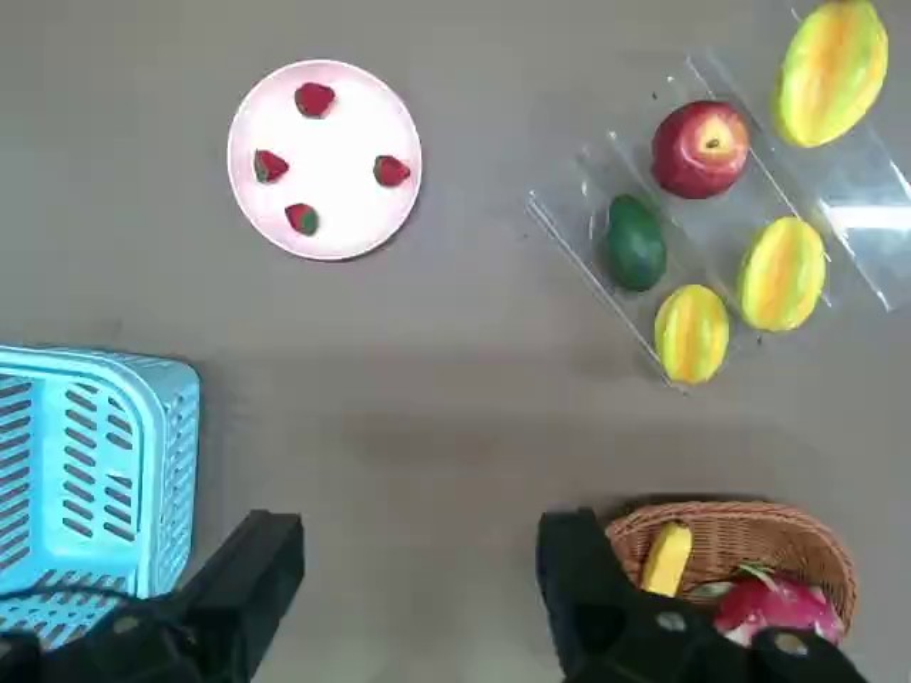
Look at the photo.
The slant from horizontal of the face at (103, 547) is 16 deg.
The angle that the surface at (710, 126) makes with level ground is 9 deg.
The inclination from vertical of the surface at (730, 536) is 79 deg.
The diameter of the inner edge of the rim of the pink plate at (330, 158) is 18.2cm.
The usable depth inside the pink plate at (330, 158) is 1.3cm.
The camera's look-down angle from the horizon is 80 deg.
